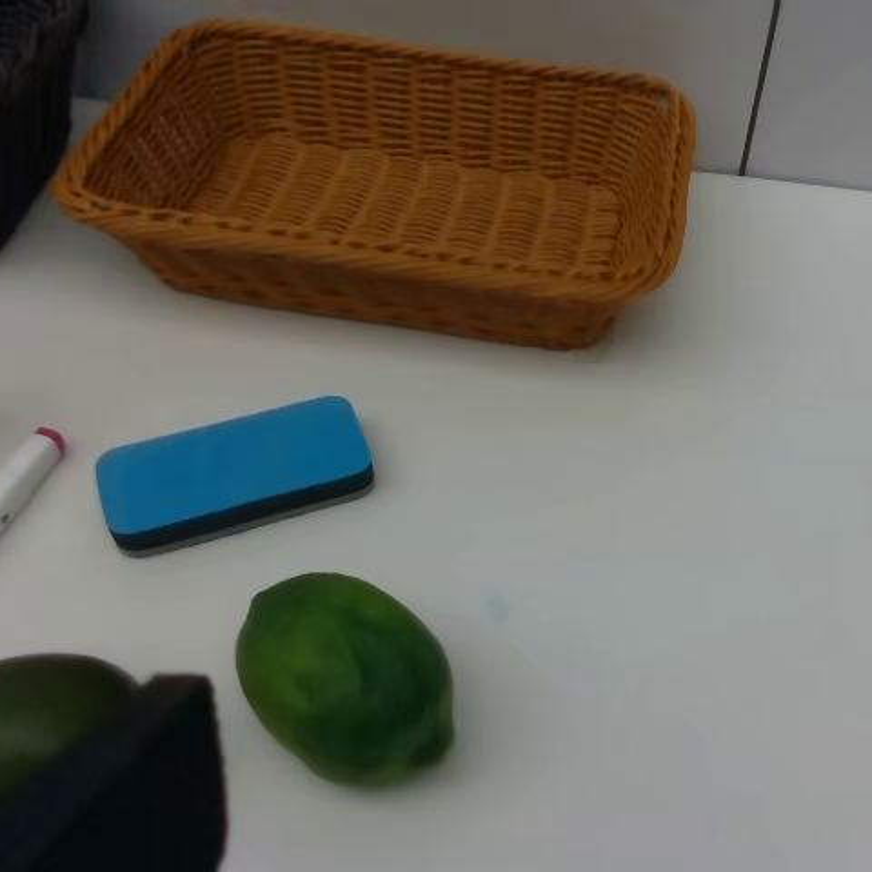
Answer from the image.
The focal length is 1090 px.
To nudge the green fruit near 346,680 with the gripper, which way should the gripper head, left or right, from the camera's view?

left

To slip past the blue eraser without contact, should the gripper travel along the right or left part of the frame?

right

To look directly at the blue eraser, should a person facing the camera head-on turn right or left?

right

